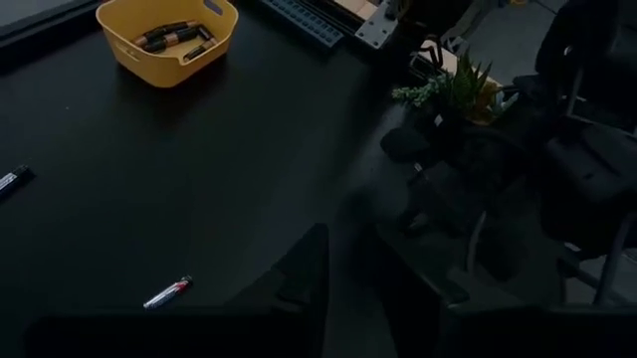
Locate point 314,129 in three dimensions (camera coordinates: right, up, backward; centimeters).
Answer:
(-0.9, 7.2, -44.5)

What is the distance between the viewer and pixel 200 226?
0.328 m

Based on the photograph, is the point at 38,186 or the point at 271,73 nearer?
the point at 38,186

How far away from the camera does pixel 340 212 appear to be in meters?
0.391

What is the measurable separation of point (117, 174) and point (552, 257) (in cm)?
57.4

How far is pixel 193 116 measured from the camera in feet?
1.289

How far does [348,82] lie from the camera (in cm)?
52.2

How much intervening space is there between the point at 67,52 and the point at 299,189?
323 millimetres

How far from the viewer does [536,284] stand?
1.399 ft

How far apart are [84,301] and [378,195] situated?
32.6cm

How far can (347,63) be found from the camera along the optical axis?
1.793 ft

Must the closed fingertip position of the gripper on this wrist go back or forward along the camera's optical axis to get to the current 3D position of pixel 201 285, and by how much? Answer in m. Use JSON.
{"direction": "forward", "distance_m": 0.191}

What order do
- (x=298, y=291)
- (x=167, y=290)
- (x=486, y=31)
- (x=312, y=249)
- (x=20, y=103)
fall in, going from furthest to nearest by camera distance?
1. (x=486, y=31)
2. (x=20, y=103)
3. (x=167, y=290)
4. (x=312, y=249)
5. (x=298, y=291)

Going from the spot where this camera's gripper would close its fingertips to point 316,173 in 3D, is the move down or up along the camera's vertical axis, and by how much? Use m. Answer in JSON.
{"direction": "up", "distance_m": 0.030}

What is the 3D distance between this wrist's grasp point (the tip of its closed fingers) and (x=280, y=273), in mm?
44

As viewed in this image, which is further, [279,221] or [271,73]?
[271,73]

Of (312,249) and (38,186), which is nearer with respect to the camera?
(312,249)

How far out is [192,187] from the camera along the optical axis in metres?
0.347

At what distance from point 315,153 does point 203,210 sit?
159mm

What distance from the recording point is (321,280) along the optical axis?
7.8cm

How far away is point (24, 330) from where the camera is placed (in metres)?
0.245

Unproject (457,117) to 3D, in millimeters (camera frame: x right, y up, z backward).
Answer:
(209, 98, -492)

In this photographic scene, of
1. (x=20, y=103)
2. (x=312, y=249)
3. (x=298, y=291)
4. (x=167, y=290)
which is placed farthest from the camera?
(x=20, y=103)

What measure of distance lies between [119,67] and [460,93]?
45.8 cm

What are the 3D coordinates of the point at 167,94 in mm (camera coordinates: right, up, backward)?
(-189, 108, -397)

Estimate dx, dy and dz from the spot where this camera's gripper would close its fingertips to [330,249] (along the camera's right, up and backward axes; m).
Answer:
(0.001, -0.056, -0.252)

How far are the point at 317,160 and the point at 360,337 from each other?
213 mm
